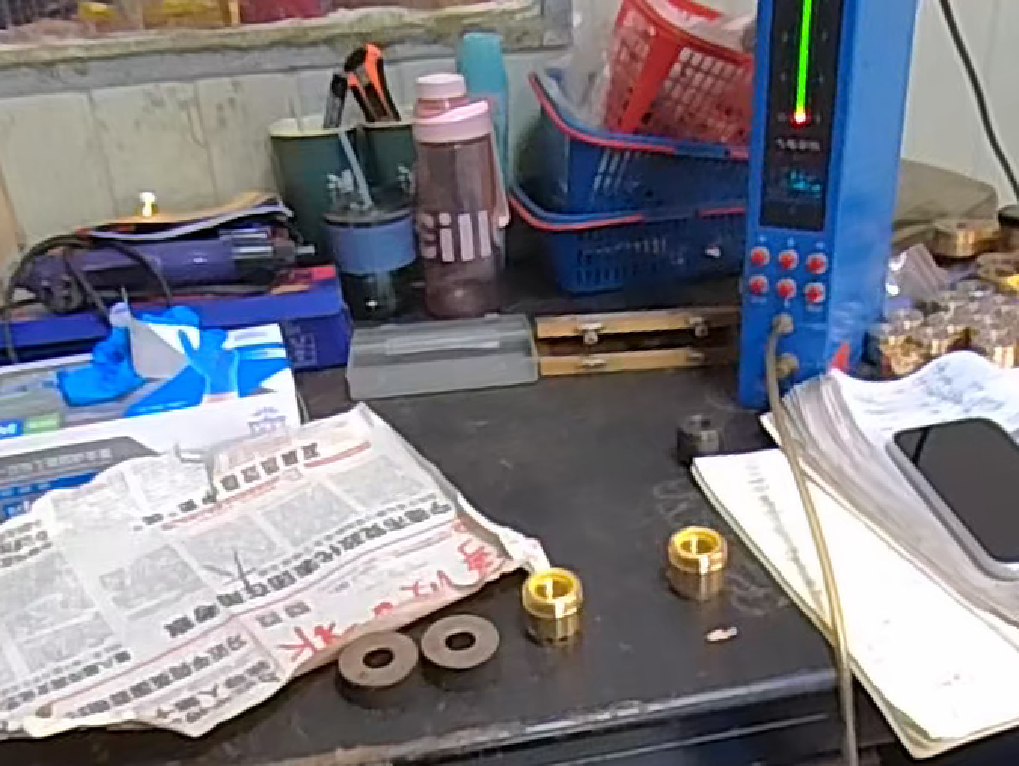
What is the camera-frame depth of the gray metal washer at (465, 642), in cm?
53.8
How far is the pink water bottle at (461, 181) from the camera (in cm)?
94.6
